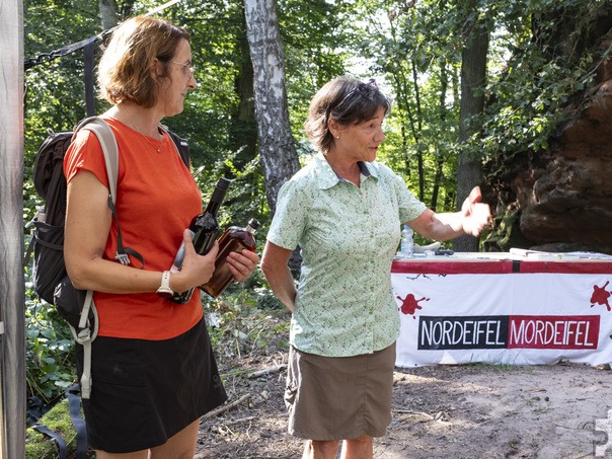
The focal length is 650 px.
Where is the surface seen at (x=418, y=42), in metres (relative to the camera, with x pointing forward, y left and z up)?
(8.46, -1.48, 2.45)

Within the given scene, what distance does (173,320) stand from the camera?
200 centimetres

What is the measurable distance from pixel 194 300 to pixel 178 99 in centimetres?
65

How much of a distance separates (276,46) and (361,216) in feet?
16.7

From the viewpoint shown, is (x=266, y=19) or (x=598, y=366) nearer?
(x=598, y=366)

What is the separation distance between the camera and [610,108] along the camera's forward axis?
9.10m

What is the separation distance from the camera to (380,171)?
2756 millimetres

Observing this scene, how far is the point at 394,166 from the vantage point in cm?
2092

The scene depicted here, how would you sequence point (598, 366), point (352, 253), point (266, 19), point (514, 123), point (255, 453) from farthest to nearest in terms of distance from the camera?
point (514, 123) → point (266, 19) → point (598, 366) → point (255, 453) → point (352, 253)

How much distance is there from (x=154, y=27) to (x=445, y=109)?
18.1 meters

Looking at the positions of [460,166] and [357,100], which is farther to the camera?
[460,166]

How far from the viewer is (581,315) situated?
5.83 metres

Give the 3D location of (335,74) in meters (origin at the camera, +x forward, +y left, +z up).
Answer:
(16.48, -0.76, 3.95)

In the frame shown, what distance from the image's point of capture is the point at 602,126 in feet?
30.9

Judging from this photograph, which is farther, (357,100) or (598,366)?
(598,366)

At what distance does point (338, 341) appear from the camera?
2545 millimetres

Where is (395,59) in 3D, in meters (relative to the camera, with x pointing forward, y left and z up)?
(8.69, -1.21, 2.29)

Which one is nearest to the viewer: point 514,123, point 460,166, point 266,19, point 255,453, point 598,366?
point 255,453

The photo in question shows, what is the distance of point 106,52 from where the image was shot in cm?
199

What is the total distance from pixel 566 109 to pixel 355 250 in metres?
8.33

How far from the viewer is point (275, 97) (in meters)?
7.34

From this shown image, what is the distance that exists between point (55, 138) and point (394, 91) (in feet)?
64.8

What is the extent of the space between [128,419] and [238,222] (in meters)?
8.38
